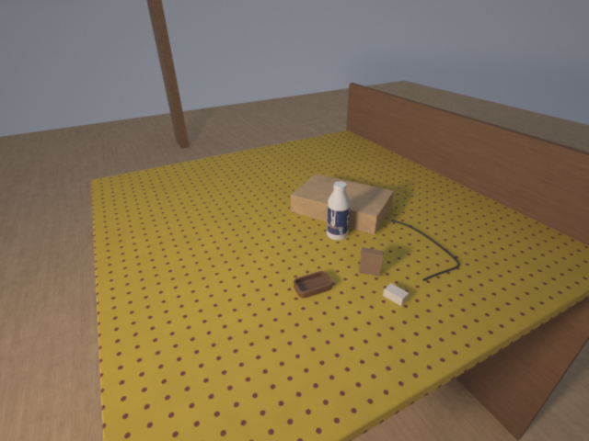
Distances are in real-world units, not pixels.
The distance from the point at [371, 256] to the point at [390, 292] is 9 centimetres.
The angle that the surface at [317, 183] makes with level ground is 0 degrees.
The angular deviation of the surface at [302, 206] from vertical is 0 degrees.
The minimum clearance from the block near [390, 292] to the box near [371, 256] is 4 centimetres.
